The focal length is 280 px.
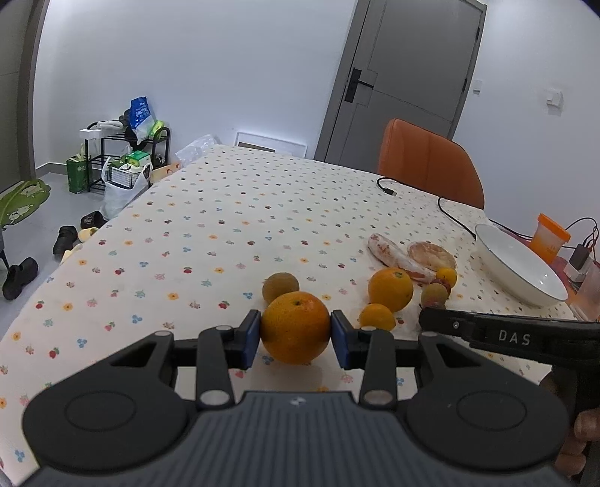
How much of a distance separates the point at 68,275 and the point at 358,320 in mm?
234

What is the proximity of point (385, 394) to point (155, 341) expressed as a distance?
0.08 m

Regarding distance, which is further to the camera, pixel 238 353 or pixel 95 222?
pixel 95 222

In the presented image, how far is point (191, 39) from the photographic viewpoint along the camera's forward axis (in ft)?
4.32

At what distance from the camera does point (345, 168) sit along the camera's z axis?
59.8 cm

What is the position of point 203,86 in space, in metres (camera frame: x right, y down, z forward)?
(-0.606, -1.056, 1.500)

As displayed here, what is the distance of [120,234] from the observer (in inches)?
8.76

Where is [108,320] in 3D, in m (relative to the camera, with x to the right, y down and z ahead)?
(-0.124, 0.046, 0.148)

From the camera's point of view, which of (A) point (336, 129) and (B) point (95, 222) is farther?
(A) point (336, 129)

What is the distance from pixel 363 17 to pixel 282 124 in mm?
910

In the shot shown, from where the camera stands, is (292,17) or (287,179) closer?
(287,179)

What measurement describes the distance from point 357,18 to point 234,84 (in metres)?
0.89

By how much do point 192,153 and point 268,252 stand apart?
4.977 ft

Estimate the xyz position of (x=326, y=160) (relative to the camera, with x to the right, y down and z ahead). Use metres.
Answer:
(0.184, -0.591, 1.751)

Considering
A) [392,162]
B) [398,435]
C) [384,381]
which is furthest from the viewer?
[392,162]

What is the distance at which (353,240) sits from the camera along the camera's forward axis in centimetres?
32.1

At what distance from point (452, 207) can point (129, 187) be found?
62.69 inches

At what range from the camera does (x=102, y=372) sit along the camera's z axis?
2.31 inches

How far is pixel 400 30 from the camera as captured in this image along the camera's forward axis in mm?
1262

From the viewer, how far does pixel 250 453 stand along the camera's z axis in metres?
0.04

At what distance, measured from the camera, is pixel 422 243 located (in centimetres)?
31.5

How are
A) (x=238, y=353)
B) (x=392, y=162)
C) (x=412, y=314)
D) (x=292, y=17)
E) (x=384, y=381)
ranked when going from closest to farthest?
(x=384, y=381)
(x=238, y=353)
(x=412, y=314)
(x=392, y=162)
(x=292, y=17)

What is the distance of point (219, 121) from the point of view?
1.63 metres
